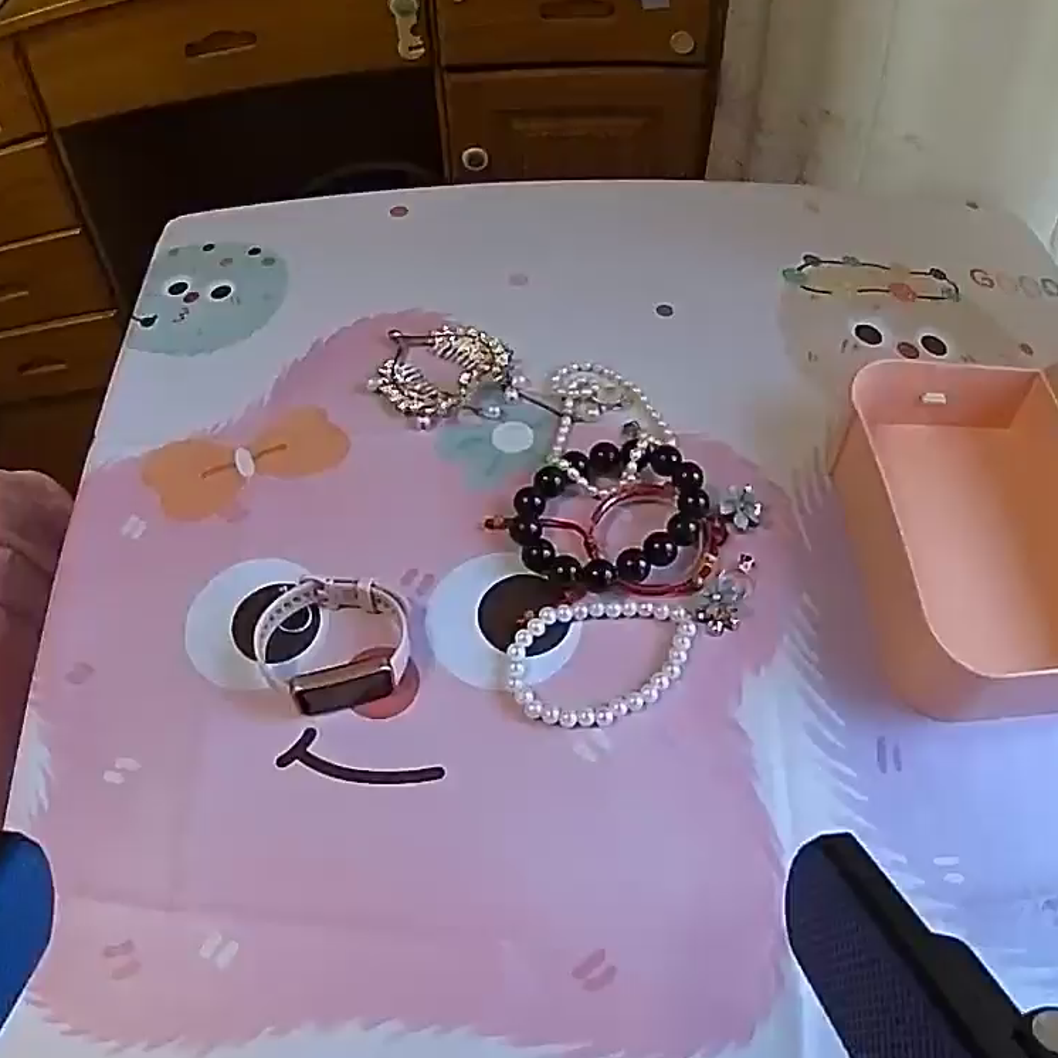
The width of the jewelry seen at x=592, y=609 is 0.076 m.
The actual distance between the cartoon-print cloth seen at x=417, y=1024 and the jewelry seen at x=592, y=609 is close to 0.189 m.
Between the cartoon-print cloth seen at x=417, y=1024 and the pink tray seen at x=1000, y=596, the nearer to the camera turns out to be the cartoon-print cloth.
